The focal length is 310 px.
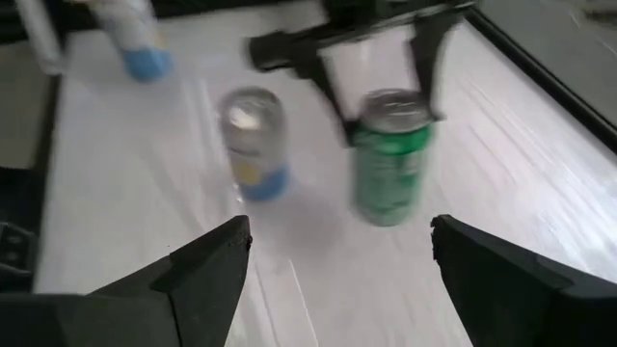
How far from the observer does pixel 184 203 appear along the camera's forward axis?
0.37m

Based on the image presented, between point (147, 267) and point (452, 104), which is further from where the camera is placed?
point (452, 104)

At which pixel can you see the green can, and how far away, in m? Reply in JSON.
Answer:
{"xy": [390, 155], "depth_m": 0.230}

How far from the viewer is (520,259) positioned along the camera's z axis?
2.78 inches

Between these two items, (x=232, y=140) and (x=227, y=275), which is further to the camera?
(x=232, y=140)

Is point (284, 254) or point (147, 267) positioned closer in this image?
point (147, 267)

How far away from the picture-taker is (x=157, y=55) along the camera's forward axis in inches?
18.04

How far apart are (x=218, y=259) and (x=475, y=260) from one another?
6.6 cm

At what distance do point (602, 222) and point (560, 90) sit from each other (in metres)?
0.23

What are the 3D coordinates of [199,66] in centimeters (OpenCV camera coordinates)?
(-19.0, -17.8, 50.9)

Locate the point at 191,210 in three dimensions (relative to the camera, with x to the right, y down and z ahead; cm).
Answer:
(-14.4, 4.2, 36.2)

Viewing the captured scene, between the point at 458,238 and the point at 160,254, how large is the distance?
1.070ft

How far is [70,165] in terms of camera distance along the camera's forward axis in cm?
39.5

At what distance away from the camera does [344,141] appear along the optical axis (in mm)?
251

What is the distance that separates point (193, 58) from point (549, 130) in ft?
1.86

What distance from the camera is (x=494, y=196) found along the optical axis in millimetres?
388

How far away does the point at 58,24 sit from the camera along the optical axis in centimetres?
54.4

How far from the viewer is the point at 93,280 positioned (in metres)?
0.32
